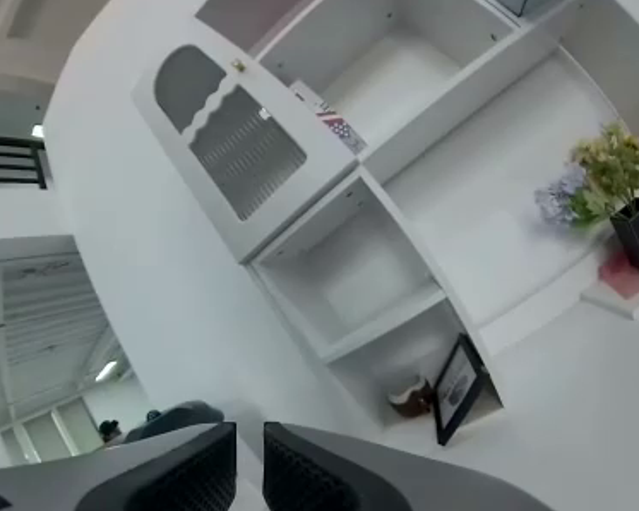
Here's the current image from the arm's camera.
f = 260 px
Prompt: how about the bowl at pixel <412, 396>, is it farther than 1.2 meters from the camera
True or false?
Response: False

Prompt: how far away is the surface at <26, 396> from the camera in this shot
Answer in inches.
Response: 94.6 inches

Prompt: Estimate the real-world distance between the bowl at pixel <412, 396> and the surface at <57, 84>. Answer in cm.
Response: 312.6 centimeters

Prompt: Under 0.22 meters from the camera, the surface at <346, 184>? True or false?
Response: False

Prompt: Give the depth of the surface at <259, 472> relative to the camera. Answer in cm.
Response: 60.4 centimeters

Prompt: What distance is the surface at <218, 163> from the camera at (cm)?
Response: 53.2 centimeters

